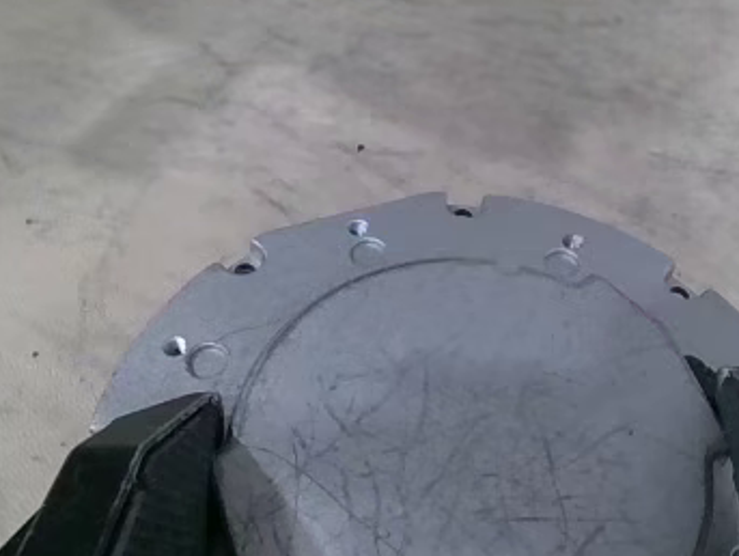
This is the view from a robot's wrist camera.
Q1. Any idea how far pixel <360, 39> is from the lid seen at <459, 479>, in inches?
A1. 5.1

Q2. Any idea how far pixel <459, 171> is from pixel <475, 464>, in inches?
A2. 3.6

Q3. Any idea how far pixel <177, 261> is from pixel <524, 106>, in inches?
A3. 3.2

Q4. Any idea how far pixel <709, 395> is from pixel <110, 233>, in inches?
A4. 4.4

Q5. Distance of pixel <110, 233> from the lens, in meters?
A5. 0.164

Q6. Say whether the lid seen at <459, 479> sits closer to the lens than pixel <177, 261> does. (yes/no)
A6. yes

